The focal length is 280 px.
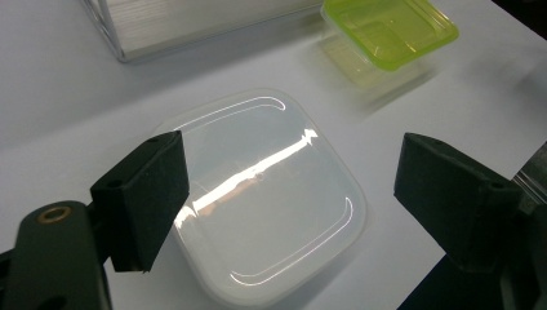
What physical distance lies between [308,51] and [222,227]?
0.824 feet

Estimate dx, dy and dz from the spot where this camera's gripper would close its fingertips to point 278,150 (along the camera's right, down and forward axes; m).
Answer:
(-0.002, 0.002, 0.072)

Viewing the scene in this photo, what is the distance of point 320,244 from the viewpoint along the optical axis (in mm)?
157

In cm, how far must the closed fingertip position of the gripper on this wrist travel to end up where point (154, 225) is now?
5.4

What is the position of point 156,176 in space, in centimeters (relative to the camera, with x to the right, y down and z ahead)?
(-3.5, 0.6, 8.3)

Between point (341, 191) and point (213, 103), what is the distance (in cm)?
10.0

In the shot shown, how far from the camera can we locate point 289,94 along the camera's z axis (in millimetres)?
291

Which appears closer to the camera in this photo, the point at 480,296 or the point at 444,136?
the point at 480,296

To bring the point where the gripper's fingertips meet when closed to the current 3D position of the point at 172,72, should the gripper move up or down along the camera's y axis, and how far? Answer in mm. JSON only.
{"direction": "up", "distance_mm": 75}

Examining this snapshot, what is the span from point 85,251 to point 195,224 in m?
0.094

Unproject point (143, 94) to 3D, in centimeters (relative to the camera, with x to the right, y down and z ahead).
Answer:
(-11.8, -5.5, 25.3)

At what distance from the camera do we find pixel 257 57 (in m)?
0.306

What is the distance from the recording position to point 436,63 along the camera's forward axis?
1.221 ft

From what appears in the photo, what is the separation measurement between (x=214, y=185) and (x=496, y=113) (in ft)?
1.231

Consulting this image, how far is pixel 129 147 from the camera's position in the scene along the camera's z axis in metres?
0.227

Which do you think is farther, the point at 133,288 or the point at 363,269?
the point at 363,269

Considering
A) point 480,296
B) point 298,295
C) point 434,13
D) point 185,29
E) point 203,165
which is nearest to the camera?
point 203,165

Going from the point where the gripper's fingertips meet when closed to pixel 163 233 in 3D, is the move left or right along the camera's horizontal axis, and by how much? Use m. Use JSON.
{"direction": "left", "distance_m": 0.039}

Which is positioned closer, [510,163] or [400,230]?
[400,230]

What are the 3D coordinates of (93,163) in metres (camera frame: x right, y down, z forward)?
(-0.139, 0.006, 0.214)

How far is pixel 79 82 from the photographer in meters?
0.245

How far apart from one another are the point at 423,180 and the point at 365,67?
0.280 meters

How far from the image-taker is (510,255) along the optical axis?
6.9 centimetres

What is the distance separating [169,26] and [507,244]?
0.308 meters

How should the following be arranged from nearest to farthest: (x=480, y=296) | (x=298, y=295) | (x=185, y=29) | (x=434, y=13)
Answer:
(x=298, y=295) < (x=480, y=296) < (x=185, y=29) < (x=434, y=13)

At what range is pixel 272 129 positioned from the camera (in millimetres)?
187

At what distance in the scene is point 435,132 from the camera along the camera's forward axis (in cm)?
31.1
